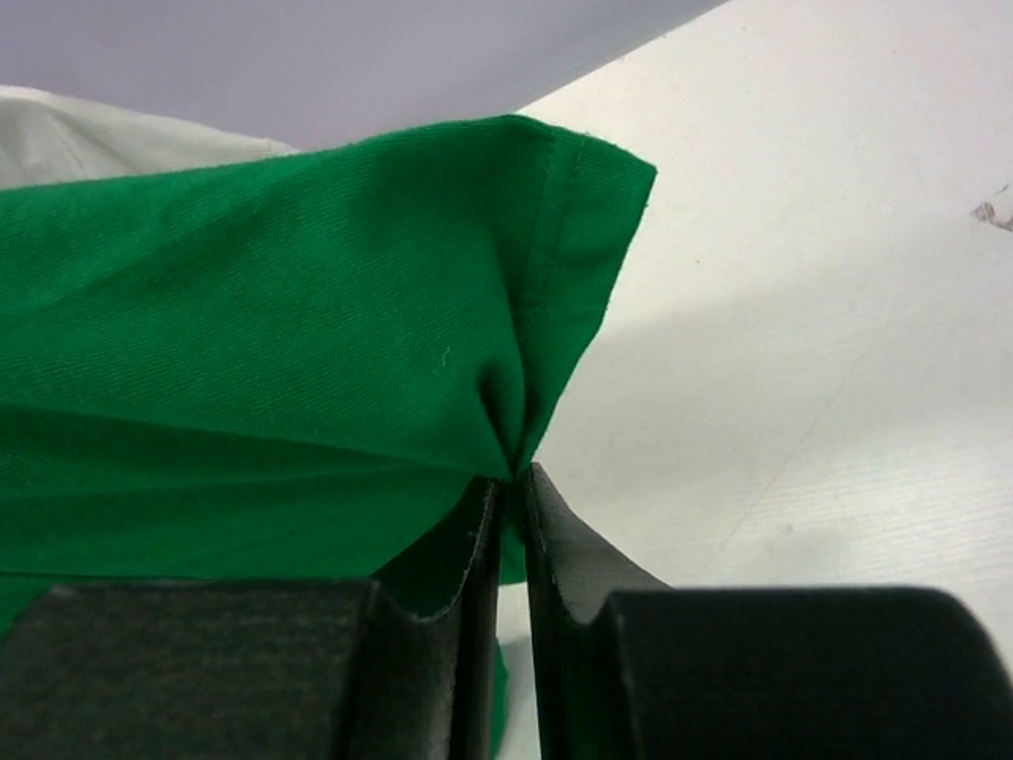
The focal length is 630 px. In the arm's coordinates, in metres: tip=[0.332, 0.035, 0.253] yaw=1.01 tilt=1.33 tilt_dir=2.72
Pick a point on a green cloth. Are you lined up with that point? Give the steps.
Green cloth: pixel (269, 360)
Spot straight below the gripper: (513, 464)
Error right in the picture ≈ -0.010 m
Error up in the picture ≈ 0.002 m
Picture right, in the arm's axes = (cos(yaw), sin(yaw)) = (cos(1.01), sin(1.01)) = (0.532, 0.847)
Picture up, in the arm's axes = (-sin(yaw), cos(yaw)) = (-0.847, 0.532)
Move = error right * picture right + error up * picture up = -0.010 * (0.532, 0.847) + 0.002 * (-0.847, 0.532) = (-0.007, -0.007) m
New position = tip + move = (0.332, 0.035) + (-0.007, -0.007) = (0.325, 0.028) m
Length of the move = sqrt((-0.007)^2 + (-0.007)^2) = 0.010 m
Lined up (within 0.02 m)? 0.010 < 0.02, so yes
